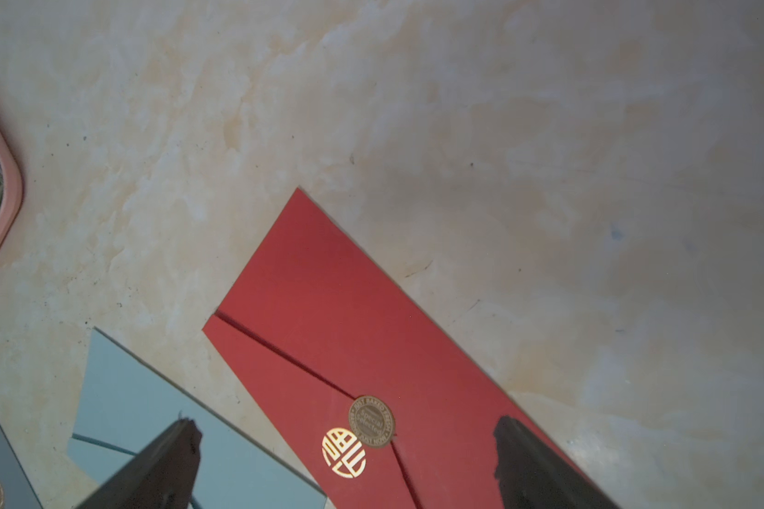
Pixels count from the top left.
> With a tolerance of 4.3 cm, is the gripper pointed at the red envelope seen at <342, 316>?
yep
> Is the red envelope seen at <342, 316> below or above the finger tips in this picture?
above
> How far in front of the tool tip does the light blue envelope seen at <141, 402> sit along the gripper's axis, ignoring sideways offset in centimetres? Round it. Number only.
9
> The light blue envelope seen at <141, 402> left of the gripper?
yep
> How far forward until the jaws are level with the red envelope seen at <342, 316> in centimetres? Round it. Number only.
7
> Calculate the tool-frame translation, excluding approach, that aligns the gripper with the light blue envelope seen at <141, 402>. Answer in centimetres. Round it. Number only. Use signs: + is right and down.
-15, 11
